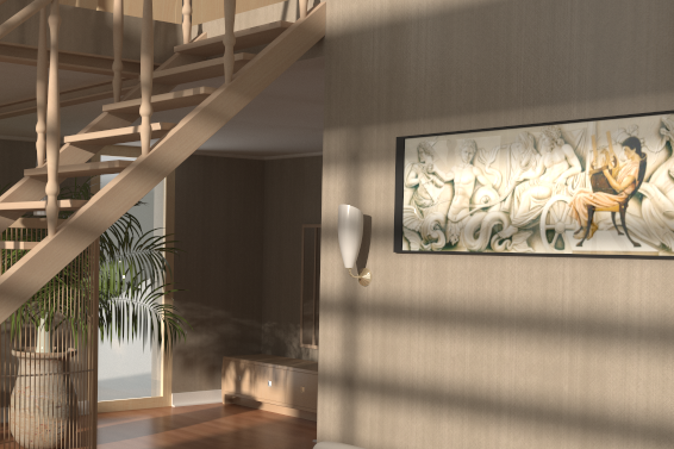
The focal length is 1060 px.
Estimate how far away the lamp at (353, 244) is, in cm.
459.3
